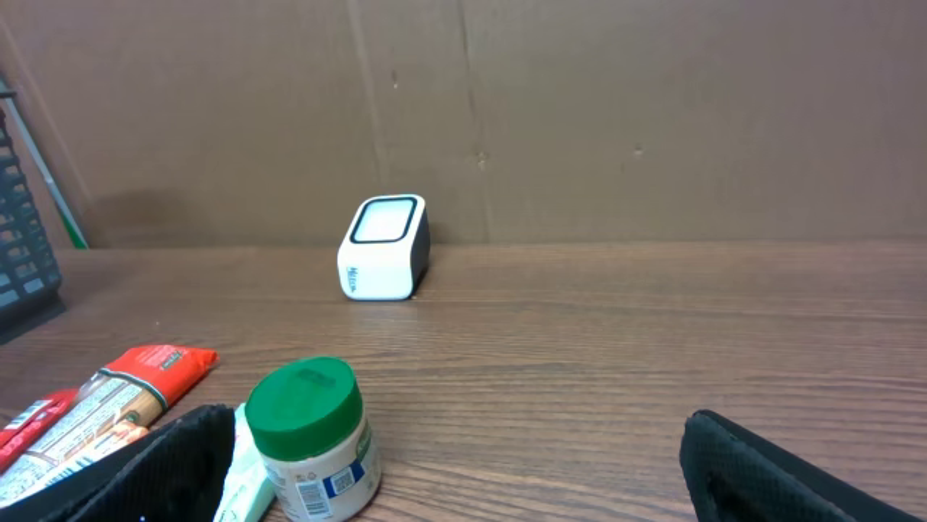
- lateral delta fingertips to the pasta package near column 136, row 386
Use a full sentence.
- Laterally, the pasta package near column 136, row 386 lies away from the gripper tips by 0.276 metres to the left.
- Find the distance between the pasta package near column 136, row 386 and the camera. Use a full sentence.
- The distance between the lens and the pasta package near column 136, row 386 is 0.396 metres.
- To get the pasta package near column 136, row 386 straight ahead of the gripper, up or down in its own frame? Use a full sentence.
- In the tool frame, the vertical direction toward the pasta package near column 136, row 386 is down.
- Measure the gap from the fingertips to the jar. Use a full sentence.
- The jar sits 0.200 metres from the gripper's fingertips.
